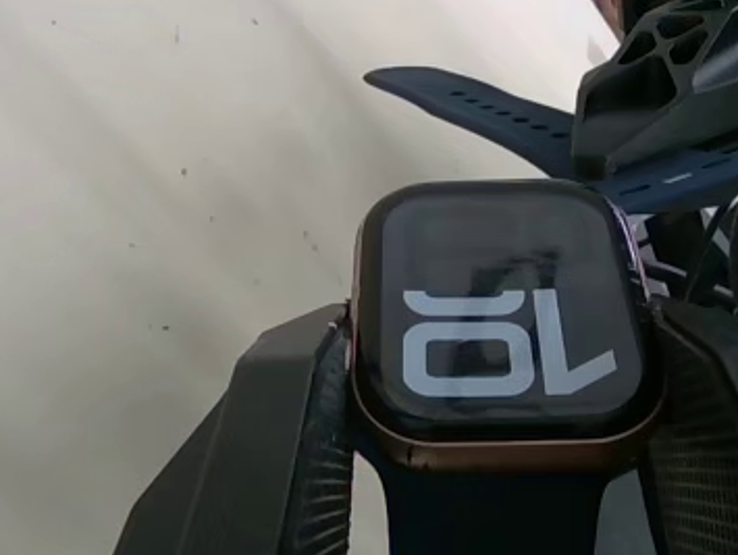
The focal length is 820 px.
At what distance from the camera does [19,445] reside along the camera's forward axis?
0.463 ft

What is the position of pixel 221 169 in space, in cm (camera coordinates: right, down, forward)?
(-3.7, -2.7, 20.7)

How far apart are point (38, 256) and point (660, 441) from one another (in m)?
0.120

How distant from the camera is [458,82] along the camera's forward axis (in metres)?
0.199

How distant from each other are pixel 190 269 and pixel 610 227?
0.366ft

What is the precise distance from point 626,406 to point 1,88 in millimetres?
143

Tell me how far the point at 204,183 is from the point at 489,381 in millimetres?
131

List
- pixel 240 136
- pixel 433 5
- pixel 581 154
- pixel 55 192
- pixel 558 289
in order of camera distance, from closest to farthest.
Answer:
pixel 558 289 < pixel 581 154 < pixel 55 192 < pixel 240 136 < pixel 433 5

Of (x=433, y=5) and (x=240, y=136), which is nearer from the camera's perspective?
(x=240, y=136)

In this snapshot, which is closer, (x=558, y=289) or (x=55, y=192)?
(x=558, y=289)

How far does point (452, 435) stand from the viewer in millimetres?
83

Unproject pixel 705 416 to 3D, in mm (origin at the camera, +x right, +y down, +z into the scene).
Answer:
(31, 13, 74)

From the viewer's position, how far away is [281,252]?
0.692 feet

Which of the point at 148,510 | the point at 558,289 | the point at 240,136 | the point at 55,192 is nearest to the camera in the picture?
the point at 148,510

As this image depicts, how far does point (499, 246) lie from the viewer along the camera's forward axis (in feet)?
0.323

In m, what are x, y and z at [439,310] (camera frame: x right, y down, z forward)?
(0.008, 0.004, 0.092)

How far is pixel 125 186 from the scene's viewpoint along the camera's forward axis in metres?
0.183

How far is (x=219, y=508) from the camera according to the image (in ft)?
0.209

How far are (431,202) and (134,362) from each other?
8.6 centimetres

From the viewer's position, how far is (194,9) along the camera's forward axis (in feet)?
0.737

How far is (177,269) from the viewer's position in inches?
7.23

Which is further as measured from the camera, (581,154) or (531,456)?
(581,154)
